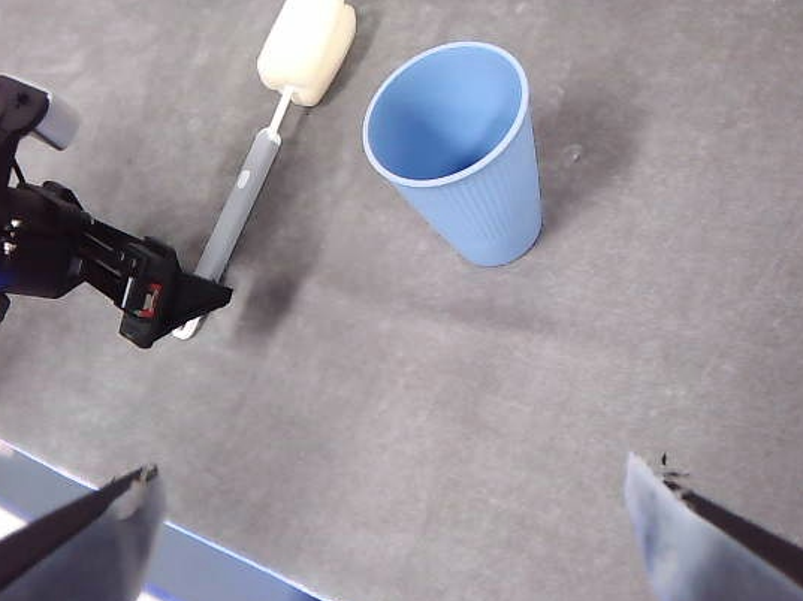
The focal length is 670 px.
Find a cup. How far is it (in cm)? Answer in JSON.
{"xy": [447, 127], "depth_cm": 38.5}
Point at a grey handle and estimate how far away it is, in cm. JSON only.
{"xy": [238, 205], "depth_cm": 48.9}
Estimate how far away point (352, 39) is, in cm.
50.7
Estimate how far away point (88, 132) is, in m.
0.613
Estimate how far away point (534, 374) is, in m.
0.376
